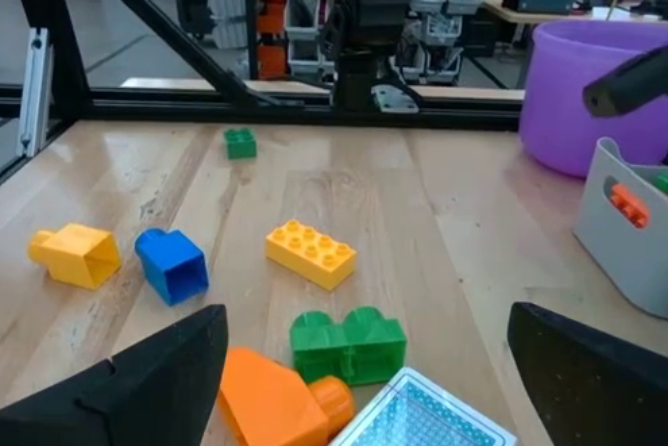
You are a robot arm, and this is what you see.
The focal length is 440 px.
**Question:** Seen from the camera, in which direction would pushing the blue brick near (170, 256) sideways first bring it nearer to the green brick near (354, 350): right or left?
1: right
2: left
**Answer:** 1: right

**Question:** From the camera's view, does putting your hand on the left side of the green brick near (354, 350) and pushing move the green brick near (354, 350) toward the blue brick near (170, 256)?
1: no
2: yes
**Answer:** 1: no

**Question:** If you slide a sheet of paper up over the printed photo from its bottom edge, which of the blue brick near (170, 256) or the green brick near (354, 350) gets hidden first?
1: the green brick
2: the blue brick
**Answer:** 1: the green brick

